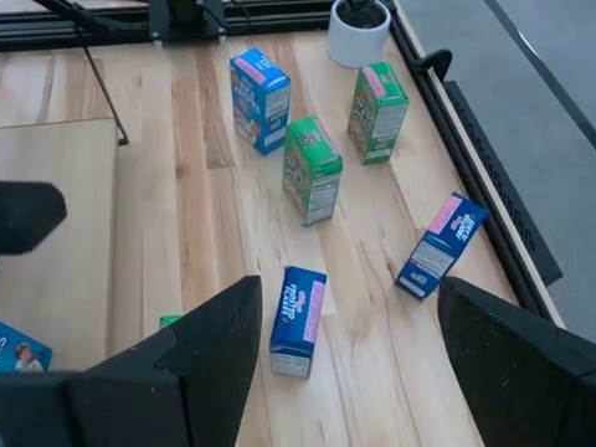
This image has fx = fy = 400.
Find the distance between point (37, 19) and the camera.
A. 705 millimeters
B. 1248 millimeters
A
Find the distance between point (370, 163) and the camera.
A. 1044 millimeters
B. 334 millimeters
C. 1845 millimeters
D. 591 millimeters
D
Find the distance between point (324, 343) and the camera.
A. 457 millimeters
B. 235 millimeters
A
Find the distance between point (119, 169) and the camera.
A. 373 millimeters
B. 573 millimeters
B
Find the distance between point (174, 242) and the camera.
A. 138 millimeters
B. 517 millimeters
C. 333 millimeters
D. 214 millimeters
B
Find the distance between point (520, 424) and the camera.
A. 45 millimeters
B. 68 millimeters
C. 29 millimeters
B
